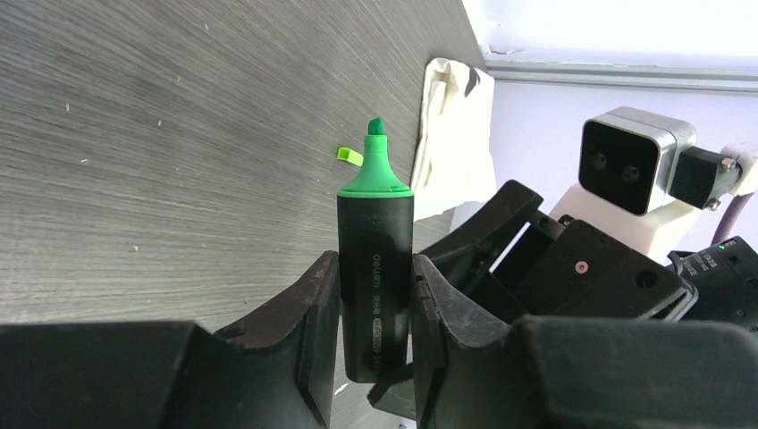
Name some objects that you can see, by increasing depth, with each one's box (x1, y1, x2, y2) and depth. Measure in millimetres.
small green cap: [338, 118, 413, 198]; 133 mm
small green cap: [336, 147, 364, 166]; 361 mm
white cloth: [410, 58, 497, 220]; 593 mm

